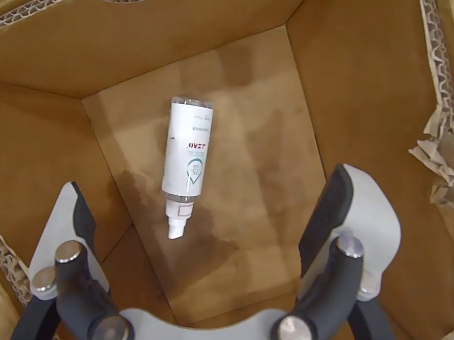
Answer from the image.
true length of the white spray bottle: 5 in
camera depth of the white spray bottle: 9 in
